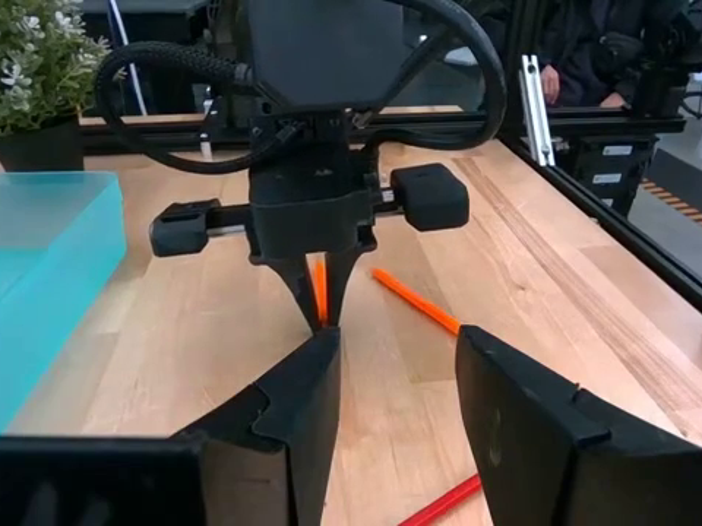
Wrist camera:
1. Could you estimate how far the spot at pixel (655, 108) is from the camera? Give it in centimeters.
around 67.7 centimeters
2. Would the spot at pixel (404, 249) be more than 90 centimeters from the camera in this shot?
no
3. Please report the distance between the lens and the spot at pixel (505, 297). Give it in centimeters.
around 36.0 centimeters
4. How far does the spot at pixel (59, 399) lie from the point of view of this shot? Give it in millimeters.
around 276 millimeters
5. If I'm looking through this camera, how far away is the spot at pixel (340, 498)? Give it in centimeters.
around 22.5 centimeters
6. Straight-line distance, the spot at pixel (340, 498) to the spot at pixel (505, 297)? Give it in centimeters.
around 20.2 centimeters
